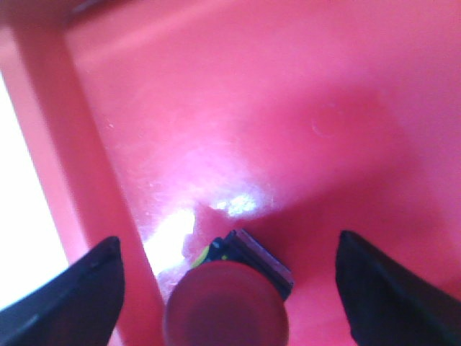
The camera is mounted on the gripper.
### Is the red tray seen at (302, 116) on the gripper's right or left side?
right

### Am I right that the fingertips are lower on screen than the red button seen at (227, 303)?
no

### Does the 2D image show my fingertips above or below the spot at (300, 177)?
below

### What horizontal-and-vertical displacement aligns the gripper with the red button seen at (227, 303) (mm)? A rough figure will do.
left by 3; down by 1

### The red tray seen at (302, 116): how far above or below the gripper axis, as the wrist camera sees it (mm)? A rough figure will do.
up by 31

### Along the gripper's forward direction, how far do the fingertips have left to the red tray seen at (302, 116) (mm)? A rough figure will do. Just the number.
77

